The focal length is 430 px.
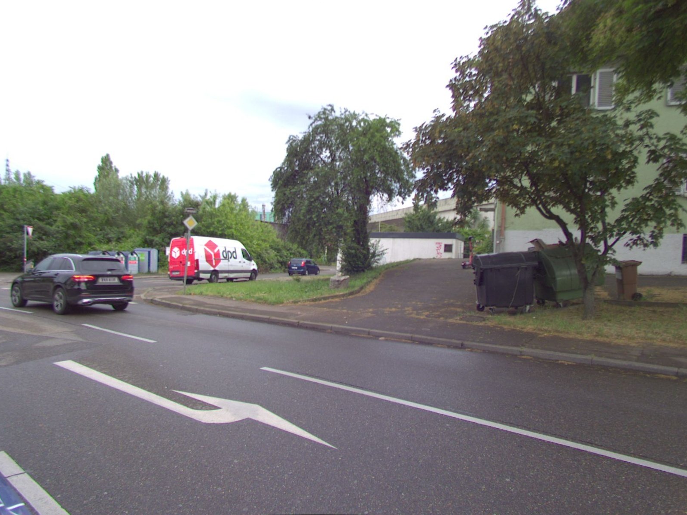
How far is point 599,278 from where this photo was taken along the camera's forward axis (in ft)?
30.0

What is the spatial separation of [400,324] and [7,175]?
5212 centimetres

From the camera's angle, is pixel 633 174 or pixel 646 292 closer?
pixel 633 174

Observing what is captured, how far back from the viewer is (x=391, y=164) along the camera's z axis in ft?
52.9

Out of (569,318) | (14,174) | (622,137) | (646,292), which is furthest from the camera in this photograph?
(14,174)

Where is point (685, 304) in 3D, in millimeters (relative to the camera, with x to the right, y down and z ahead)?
(7335, 990, 9646)

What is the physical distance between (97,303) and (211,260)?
13112mm

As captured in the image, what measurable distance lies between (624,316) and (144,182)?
4169 centimetres

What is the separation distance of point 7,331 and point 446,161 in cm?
976

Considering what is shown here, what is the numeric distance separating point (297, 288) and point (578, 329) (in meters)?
9.36

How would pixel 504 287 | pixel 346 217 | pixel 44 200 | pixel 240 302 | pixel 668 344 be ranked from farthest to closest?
pixel 44 200
pixel 346 217
pixel 240 302
pixel 504 287
pixel 668 344

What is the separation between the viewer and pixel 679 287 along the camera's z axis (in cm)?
1200

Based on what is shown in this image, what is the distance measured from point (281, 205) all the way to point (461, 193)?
9137 mm

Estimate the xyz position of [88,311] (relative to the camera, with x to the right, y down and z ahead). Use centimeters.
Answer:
(-644, 132, 1049)

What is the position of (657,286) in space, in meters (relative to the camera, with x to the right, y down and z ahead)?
(8.57, 0.77, 12.22)

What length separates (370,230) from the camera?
1889 centimetres

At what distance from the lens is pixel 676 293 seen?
11.1m

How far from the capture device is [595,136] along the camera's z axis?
680 cm

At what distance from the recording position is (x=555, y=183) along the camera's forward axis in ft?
37.7

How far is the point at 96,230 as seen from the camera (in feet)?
117

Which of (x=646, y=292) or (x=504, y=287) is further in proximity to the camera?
(x=646, y=292)

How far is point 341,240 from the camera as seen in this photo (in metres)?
15.8

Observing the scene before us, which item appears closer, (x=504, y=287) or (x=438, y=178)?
(x=438, y=178)
